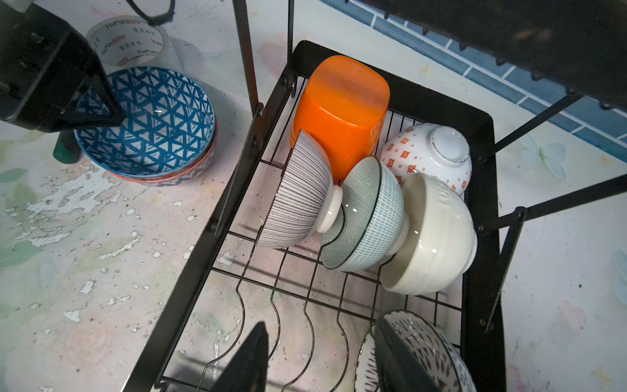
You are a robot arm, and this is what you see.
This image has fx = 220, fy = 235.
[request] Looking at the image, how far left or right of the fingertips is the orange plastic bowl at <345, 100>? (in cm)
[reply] 2.9 cm right to line up with the orange plastic bowl at <345, 100>.
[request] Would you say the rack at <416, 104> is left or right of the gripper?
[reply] Right.
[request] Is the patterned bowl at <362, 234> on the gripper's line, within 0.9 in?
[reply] nope
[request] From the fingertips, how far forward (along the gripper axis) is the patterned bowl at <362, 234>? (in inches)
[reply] Still 3.2 in.
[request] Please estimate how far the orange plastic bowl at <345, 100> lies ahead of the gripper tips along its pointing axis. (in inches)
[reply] That'd be 7.1 in.
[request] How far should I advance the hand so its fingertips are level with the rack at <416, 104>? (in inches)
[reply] Around 11.2 in to go.
